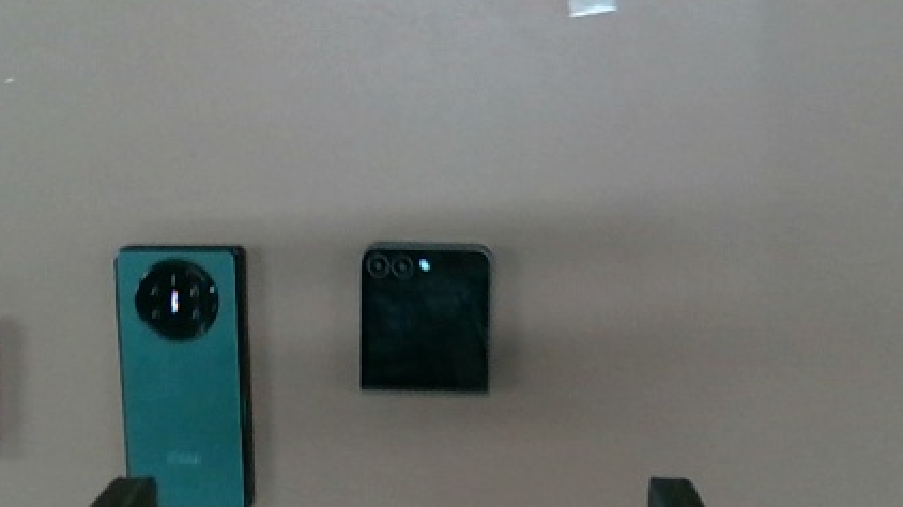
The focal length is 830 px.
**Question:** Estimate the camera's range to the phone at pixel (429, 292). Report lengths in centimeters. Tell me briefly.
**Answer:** From the lens, the phone at pixel (429, 292) is about 45.0 centimeters away.

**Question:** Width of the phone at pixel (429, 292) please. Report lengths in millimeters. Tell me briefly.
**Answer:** The phone at pixel (429, 292) is approximately 69 millimeters in width.

